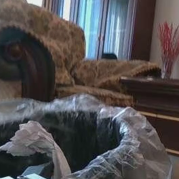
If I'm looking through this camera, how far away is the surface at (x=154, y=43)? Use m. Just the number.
3.16
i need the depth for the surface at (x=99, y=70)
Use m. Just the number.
1.77
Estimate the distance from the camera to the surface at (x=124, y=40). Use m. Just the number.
2.98
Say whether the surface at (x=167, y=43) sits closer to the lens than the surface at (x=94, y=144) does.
No.
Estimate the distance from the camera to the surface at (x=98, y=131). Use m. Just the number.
0.35
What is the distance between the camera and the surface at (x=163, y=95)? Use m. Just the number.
0.72
